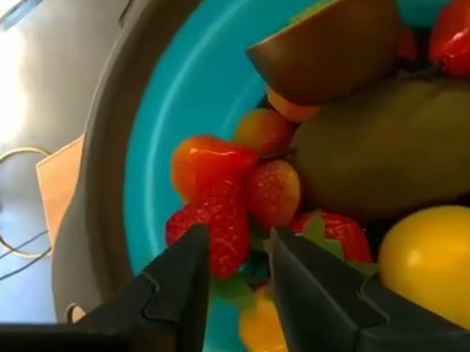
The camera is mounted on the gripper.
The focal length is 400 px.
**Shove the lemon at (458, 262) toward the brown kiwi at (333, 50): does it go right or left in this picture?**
left

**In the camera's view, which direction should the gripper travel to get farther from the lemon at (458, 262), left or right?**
left

